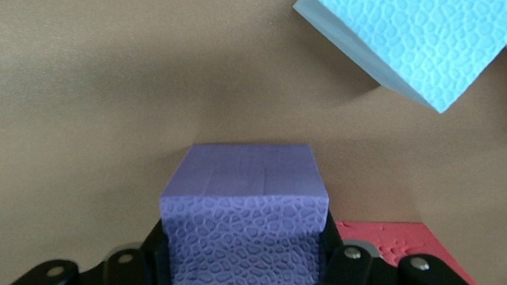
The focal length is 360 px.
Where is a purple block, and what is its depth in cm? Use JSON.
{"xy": [245, 207], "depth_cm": 12.6}
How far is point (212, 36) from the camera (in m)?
0.170
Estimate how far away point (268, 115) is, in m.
0.177
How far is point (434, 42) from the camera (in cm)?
11.3
